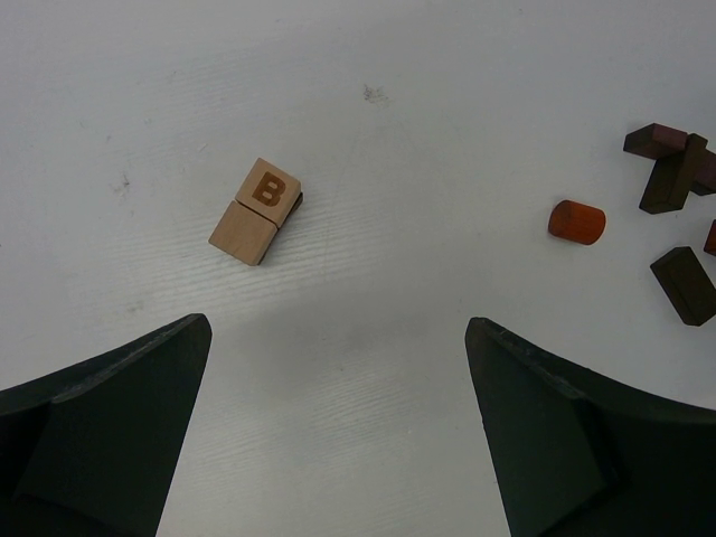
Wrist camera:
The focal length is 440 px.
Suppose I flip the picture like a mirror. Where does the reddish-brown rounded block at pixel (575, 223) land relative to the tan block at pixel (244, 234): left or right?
left
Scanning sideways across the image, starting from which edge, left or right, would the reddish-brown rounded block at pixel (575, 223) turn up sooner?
right
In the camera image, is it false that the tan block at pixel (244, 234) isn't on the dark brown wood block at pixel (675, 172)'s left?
yes
